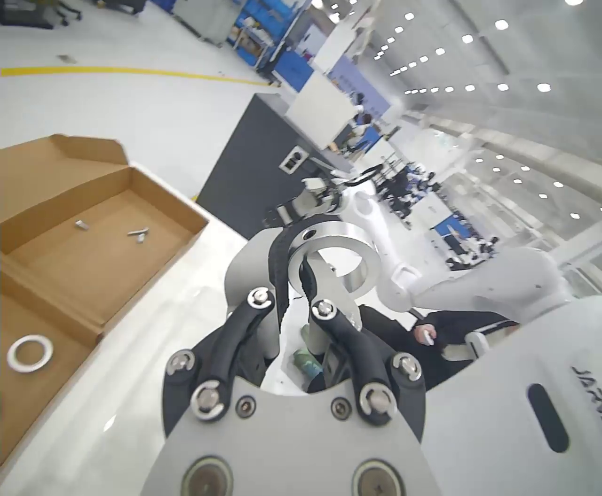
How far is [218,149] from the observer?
7.878 ft

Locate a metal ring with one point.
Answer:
(365, 277)

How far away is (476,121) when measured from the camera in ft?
18.29

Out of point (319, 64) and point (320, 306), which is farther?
point (319, 64)

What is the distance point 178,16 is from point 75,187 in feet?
20.70

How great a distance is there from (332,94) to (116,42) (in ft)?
10.18

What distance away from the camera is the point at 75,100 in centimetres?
150.5

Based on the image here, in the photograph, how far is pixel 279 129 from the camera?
1.01 m

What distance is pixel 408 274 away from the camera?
0.59 m

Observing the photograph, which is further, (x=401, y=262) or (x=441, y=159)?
(x=441, y=159)

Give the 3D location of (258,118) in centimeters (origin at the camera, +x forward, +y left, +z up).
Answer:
(100.1, 15.7, 60.1)

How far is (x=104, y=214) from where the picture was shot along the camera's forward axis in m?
0.46

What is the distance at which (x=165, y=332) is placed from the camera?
1.348ft

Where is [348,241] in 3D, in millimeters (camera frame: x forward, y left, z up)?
(118, -29, 5)

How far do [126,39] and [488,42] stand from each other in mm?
6880

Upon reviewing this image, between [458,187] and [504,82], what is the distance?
8.518 ft

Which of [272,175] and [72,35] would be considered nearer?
[272,175]

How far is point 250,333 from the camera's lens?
81 millimetres
